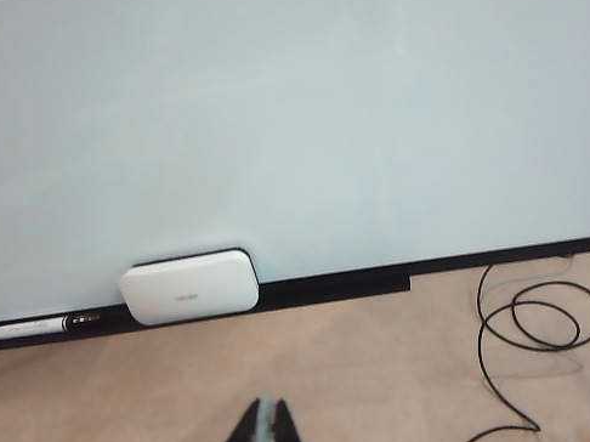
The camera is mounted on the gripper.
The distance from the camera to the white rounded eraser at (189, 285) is 52.7 cm.
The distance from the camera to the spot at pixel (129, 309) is 57.5 cm.
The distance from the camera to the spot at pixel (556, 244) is 49.3 cm.
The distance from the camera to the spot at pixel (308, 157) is 47.6 cm.
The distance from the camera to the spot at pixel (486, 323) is 135.8 cm.
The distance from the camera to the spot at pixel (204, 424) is 133.8 cm.
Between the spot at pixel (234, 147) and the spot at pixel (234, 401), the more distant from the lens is the spot at pixel (234, 401).
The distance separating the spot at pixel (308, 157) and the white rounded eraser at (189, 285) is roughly 16.8 cm.
